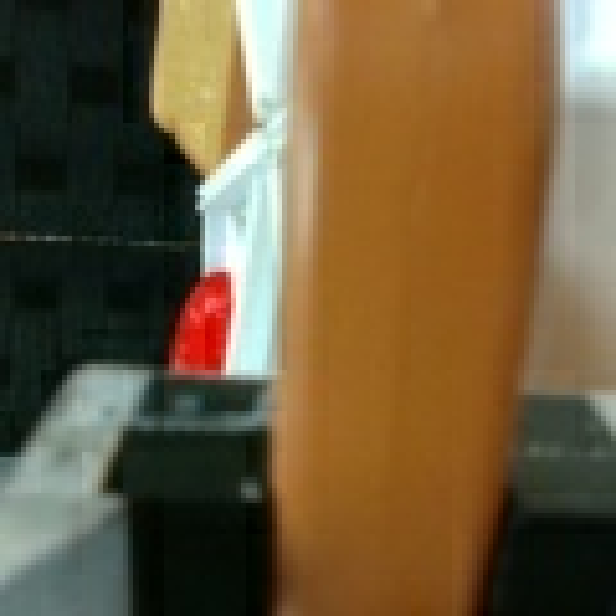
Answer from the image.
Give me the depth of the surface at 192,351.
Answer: 0.288 meters.
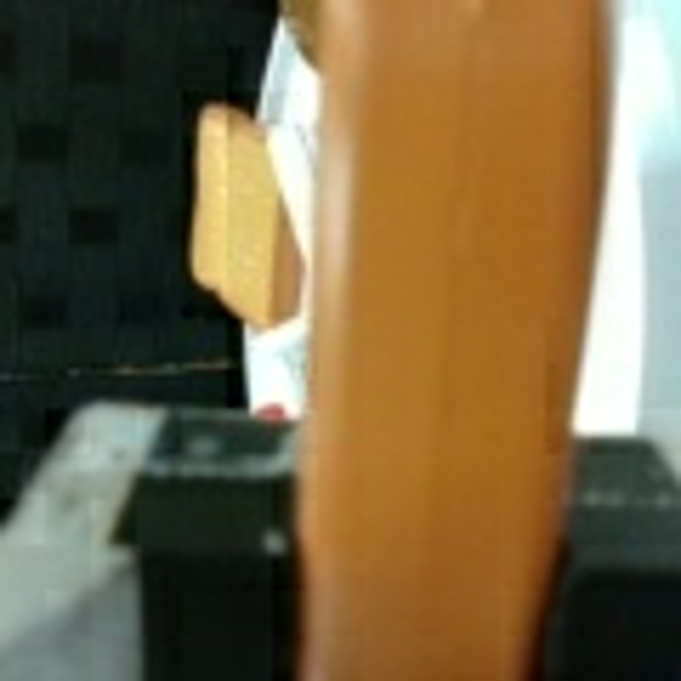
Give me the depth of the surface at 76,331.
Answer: 0.713 meters.
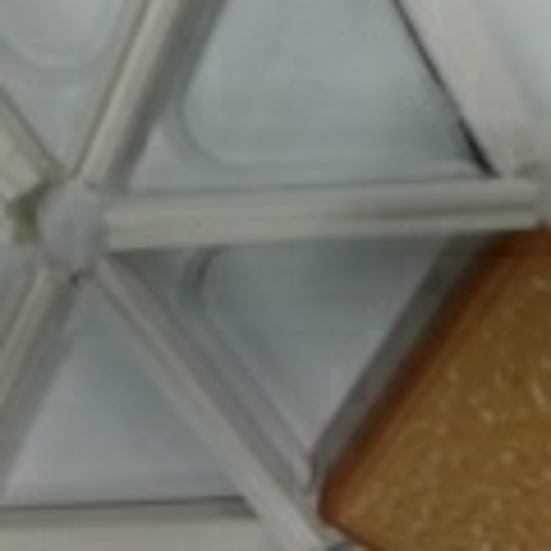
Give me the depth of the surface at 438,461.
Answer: 0.152 meters.
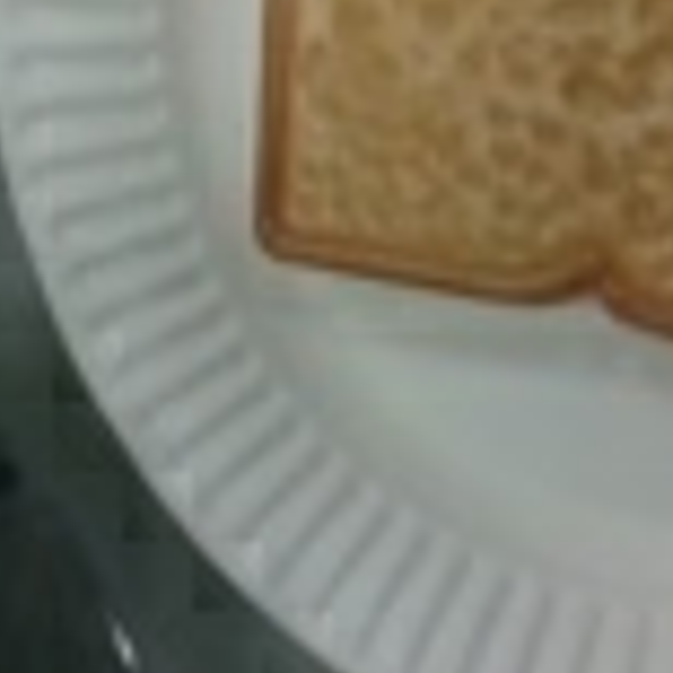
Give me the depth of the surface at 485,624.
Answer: 0.211 meters.
